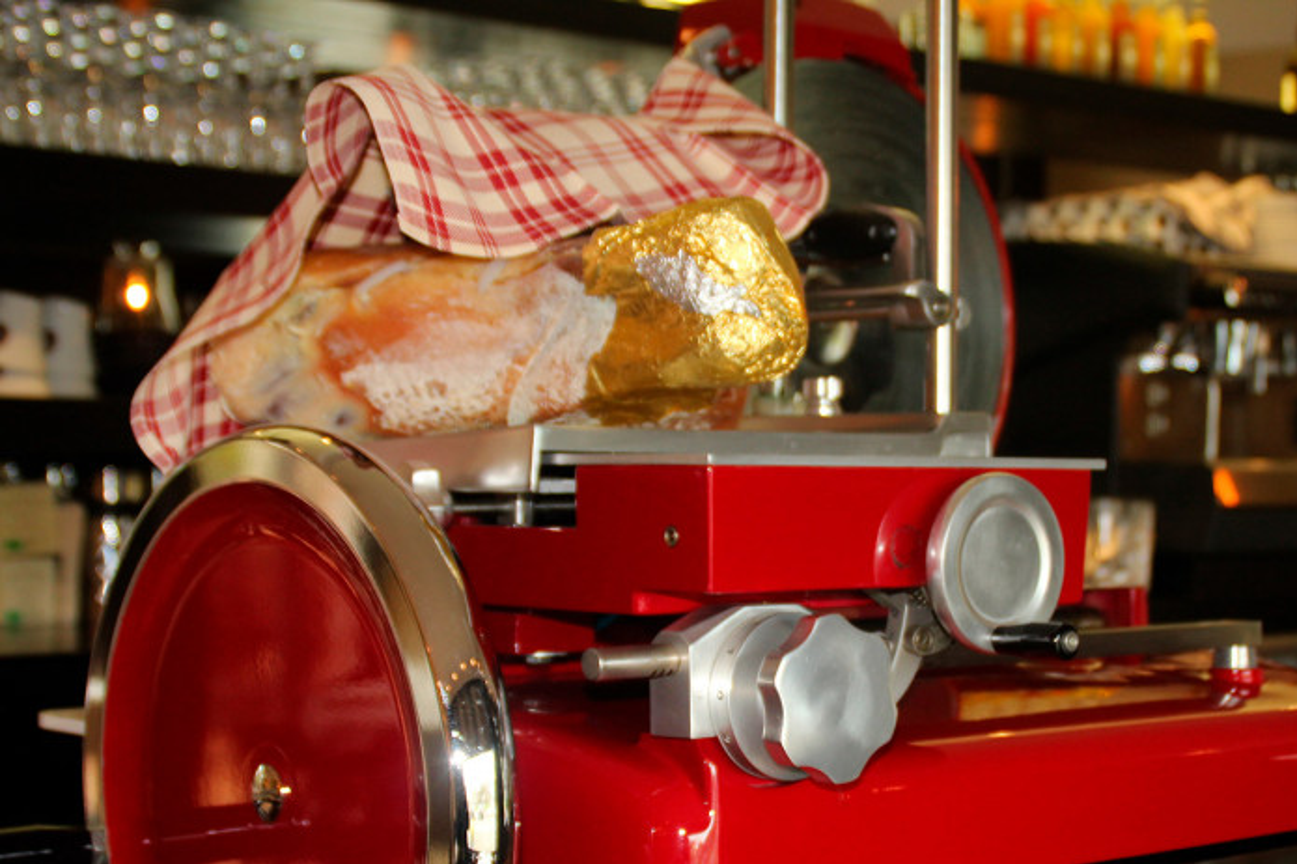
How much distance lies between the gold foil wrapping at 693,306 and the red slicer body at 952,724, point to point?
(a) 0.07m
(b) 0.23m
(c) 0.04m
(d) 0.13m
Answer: b
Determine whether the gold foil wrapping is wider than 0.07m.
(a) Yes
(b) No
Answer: a
